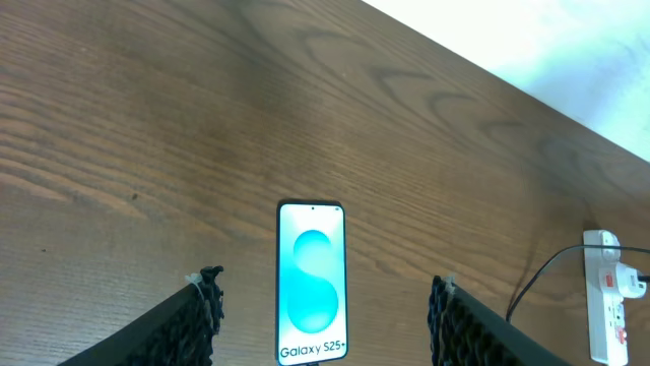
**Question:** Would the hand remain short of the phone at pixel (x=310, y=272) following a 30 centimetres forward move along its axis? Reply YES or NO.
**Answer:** NO

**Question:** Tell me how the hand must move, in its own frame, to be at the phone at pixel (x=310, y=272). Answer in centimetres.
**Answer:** 1.8 centimetres to the left, then 15.8 centimetres down, then 19.1 centimetres forward

